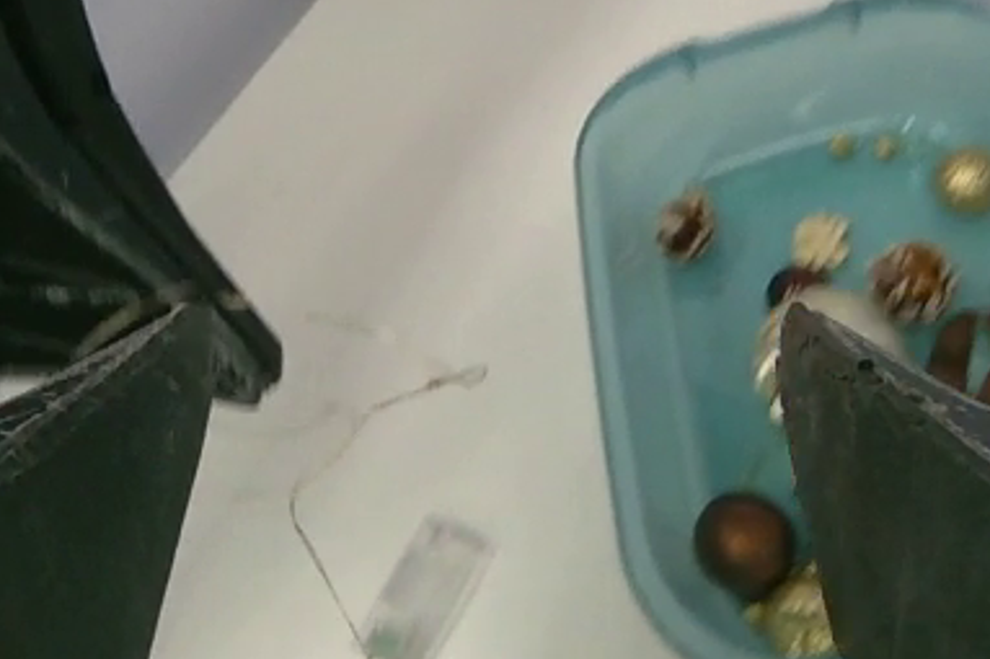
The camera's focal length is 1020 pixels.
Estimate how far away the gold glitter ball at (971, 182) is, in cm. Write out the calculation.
True size ~ 3.6 cm
Opposite edges: (971, 148), (971, 213)
Size in the image = 213 - 148 = 65 px
Distance = focal length * true size / size in the image = 1020 * 3.6 / 65 = 56.5 cm
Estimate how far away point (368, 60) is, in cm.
84.6
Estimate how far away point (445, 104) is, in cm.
77.9
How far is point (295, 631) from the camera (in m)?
0.556
